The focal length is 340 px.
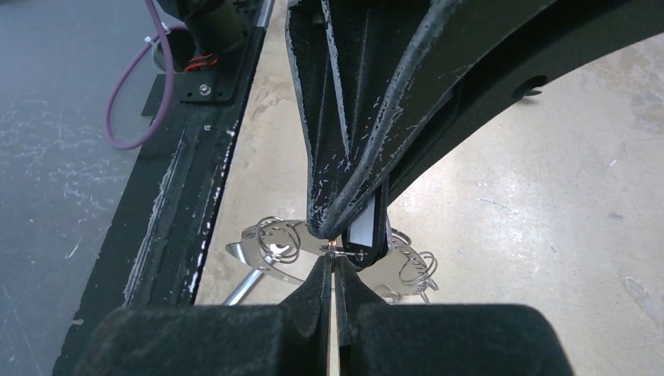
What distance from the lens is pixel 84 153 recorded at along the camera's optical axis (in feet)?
1.317

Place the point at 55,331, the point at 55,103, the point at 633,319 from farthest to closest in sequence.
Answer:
the point at 55,103 > the point at 55,331 > the point at 633,319

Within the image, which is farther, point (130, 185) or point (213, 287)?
point (130, 185)

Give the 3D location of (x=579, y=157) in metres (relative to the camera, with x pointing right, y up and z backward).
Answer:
(0.228, 0.033, -0.317)

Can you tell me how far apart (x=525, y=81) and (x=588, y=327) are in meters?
0.266

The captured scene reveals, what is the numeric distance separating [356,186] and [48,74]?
0.578m

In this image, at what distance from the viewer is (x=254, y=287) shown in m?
0.312

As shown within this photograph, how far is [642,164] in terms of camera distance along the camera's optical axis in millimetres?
306

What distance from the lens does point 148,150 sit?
0.388m

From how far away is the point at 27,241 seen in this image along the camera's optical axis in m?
0.362

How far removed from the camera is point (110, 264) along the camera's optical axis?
0.336 meters

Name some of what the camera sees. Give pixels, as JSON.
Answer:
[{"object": "keyring", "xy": [366, 232]}, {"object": "small split ring", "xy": [335, 250]}]

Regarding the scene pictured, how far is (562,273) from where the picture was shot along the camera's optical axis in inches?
10.98

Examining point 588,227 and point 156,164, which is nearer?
point 588,227

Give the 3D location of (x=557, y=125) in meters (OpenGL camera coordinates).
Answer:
(0.217, 0.067, -0.334)

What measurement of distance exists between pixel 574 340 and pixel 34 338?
471mm

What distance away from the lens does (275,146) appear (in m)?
0.374

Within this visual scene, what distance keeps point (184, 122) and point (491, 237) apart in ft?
1.162
